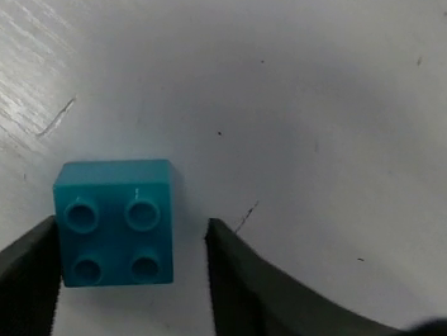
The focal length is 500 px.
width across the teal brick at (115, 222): 3 cm
